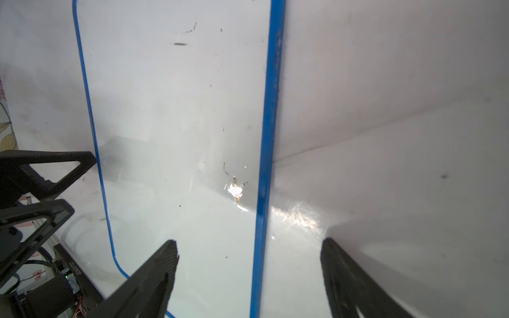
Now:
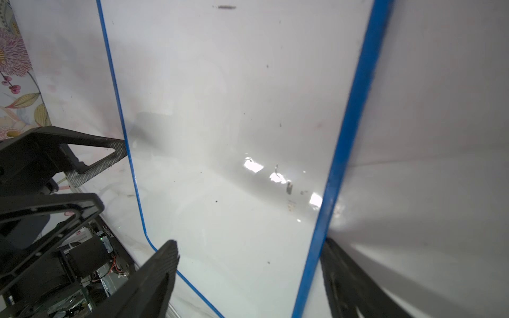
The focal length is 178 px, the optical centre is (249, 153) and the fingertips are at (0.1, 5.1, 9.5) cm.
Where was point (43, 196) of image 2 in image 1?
[13, 208]
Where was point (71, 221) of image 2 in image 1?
[41, 229]
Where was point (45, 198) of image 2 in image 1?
[14, 209]
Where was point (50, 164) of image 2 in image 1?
[15, 187]
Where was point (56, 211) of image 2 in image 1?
[25, 221]
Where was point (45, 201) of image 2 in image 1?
[14, 211]
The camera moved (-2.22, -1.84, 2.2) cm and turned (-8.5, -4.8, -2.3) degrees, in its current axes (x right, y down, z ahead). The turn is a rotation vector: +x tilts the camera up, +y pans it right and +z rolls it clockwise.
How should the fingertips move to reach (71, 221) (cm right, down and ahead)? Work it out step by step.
Match in image 1: (41, 229)
Lens distortion: small
Without the rotation = (41, 229) rotated by (8.5, 4.8, 2.3) degrees = (79, 188)
Disparity in y = 188 - 221 = -33 px
Pixels from centre = 188 - 153 = 35 px
Depth = (focal length * move down - pixels from centre * move ahead) / disparity = (178 * (-1.84) - 35 * 2.2) / (-33) = (-327.52 - 77) / (-33) = -404.52 / (-33) = 12.3 cm
Right of the camera: about -12.3 cm
Down from the camera: about 4.4 cm
From the fingertips = (right, down, depth) - fingertips = (-12.3, 4.4, 12.3) - (0.1, 5.1, 9.5) = (-12.4, -0.7, 2.8) cm
Between the fingers? no
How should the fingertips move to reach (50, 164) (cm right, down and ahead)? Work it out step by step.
Match in image 1: (15, 187)
Lens distortion: small, but non-square pixels can throw off triangulation
Depth: about 17.7 cm
Right of the camera = (x - centre x) * depth / focal length = (50 - 249) * 17.7 / 178 = -19.8 cm
Down from the camera = (y - centre y) * depth / focal length = (164 - 153) * 17.7 / 178 = 1.1 cm
From the fingertips = (right, down, depth) - fingertips = (-19.8, 1.1, 17.7) - (0.1, 5.1, 9.5) = (-19.9, -4.0, 8.2) cm
Between the fingers? no
